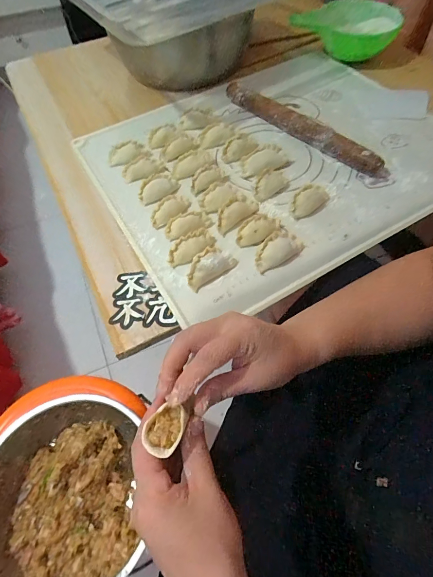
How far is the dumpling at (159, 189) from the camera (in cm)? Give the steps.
Edges: (139, 198), (175, 179)
Physical size: about 5.5 cm
Size in the image = sqrt((175 - 139)^2 + (198 - 179)^2) = 41 px
Focal length: about 340 px
Depth = focal length * physical size / size in the image = 340 * 5.5 / 41 = 45.6 cm
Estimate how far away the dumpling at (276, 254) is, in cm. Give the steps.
Edges: (256, 267), (297, 238)
Physical size: about 5.7 cm
Size in the image = sqrt((297 - 256)^2 + (267 - 238)^2) = 50 px
Depth = focal length * physical size / size in the image = 340 * 5.7 / 50 = 38.8 cm
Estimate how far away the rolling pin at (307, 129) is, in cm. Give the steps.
Edges: (227, 86), (389, 174)
Physical size: about 27.5 cm
Size in the image = sqrt((389 - 227)^2 + (174 - 86)^2) = 184 px
Depth = focal length * physical size / size in the image = 340 * 27.5 / 184 = 50.8 cm
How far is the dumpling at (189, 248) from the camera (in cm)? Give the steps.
Edges: (169, 263), (209, 233)
Physical size: about 5.9 cm
Size in the image = sqrt((209 - 169)^2 + (263 - 233)^2) = 50 px
Depth = focal length * physical size / size in the image = 340 * 5.9 / 50 = 40.1 cm
